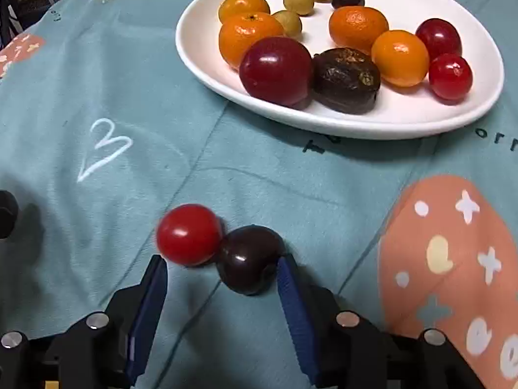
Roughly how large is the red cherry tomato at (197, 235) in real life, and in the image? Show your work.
Actual size ~ 3.0 cm
Edges: (156, 235), (221, 235)
Size in the image = 221 - 156 = 65 px
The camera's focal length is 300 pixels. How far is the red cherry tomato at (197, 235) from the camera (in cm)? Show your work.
Depth = focal length * actual size / size in the image = 300 * 3.0 / 65 = 13.8 cm
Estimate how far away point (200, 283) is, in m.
0.134
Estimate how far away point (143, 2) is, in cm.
32.5
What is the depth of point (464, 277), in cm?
10.3
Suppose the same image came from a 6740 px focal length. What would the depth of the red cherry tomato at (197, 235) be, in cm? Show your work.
Depth = focal length * actual size / size in the image = 6740 * 3.0 / 65 = 311.1 cm
